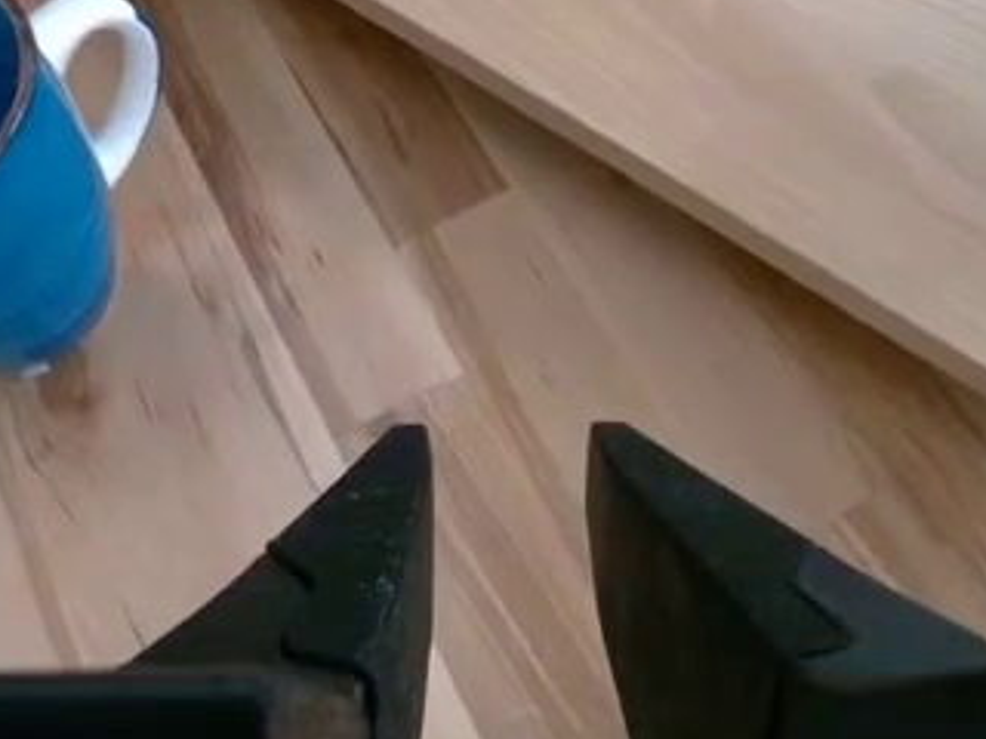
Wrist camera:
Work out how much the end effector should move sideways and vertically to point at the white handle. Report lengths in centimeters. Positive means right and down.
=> -10.1, -3.3
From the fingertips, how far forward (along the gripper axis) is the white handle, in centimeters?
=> 18.3
